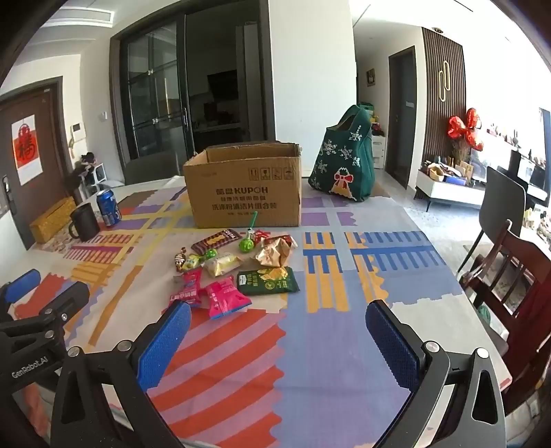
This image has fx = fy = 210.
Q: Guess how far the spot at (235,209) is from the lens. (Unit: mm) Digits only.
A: 421
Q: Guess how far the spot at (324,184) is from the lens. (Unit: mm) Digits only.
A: 548
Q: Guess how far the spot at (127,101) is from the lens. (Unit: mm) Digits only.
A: 1315
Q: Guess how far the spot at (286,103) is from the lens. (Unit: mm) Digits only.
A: 1282
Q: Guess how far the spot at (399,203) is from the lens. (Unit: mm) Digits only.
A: 2190
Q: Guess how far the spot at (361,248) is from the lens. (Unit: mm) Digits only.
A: 370
